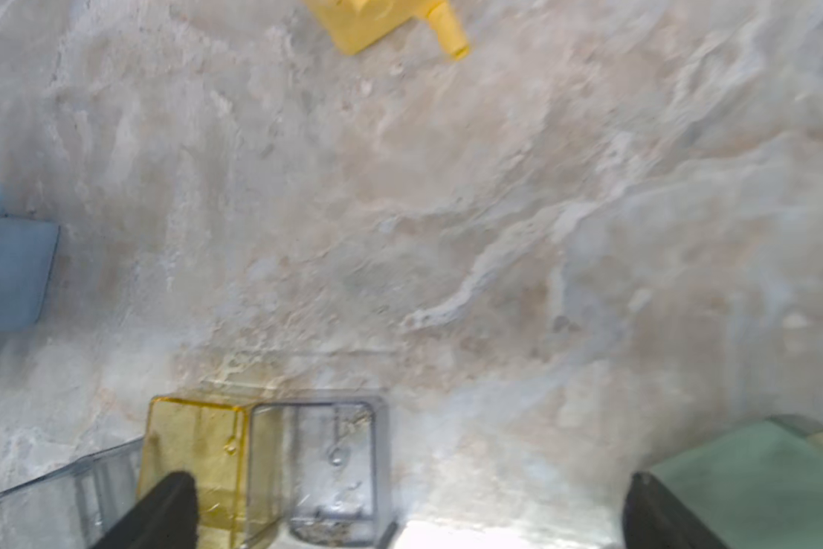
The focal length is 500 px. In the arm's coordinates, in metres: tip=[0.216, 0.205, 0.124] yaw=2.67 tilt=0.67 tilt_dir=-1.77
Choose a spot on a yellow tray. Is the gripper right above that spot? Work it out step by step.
Yellow tray: pixel (206, 463)
Spot straight below the gripper: (480, 398)
Offset right in the image: about -0.105 m
Offset up in the image: about -0.022 m
Image right, in the arm's axes = (cos(yaw), sin(yaw)) = (cos(2.67), sin(2.67)) = (-0.891, 0.454)
Image up, in the arm's axes = (-sin(yaw), cos(yaw)) = (-0.454, -0.891)
Move = offset right * image right + offset up * image up = -0.105 * (-0.891, 0.454) + (-0.022) * (-0.454, -0.891) = (0.104, -0.028) m
Goal = tip + move = (0.216, 0.205) + (0.104, -0.028) = (0.320, 0.177) m
Length of the move = sqrt(0.104^2 + (-0.028)^2) = 0.108 m
Lined up (within 0.02 m)? 0.108 >= 0.02, so no
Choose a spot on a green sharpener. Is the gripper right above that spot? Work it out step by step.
Green sharpener: pixel (818, 533)
Spot straight below the gripper: (480, 398)
Offset right in the image: about 0.084 m
Offset up in the image: about -0.013 m
Image right, in the arm's axes = (cos(yaw), sin(yaw)) = (cos(2.67), sin(2.67)) = (-0.891, 0.454)
Image up, in the arm's axes = (-sin(yaw), cos(yaw)) = (-0.454, -0.891)
Move = offset right * image right + offset up * image up = 0.084 * (-0.891, 0.454) + (-0.013) * (-0.454, -0.891) = (-0.069, 0.050) m
Goal = tip + move = (0.216, 0.205) + (-0.069, 0.050) = (0.147, 0.255) m
Length of the move = sqrt((-0.069)^2 + 0.050^2) = 0.085 m
Lined up (within 0.02 m)? 0.085 >= 0.02, so no
